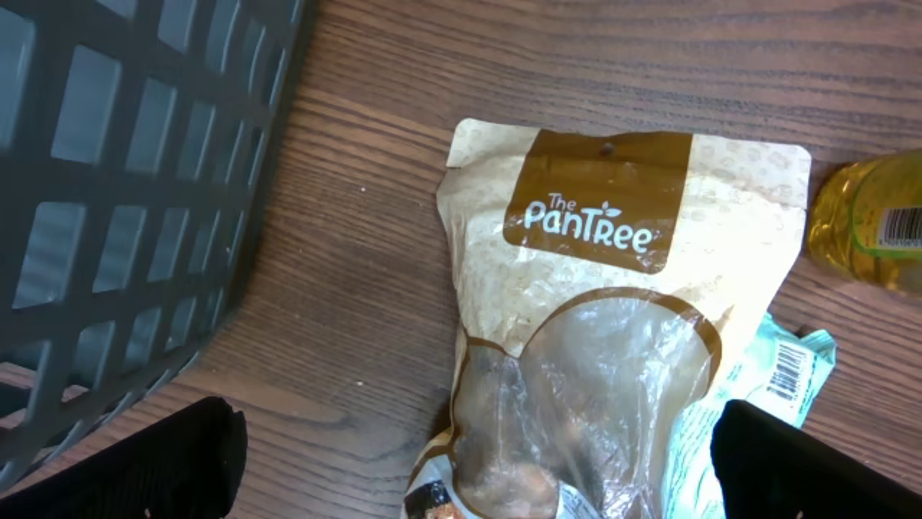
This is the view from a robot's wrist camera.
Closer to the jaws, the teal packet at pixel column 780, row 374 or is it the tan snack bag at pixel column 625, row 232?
the tan snack bag

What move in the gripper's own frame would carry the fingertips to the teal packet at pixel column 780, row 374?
right: 14.8 cm; down: 7.0 cm; forward: 10.0 cm

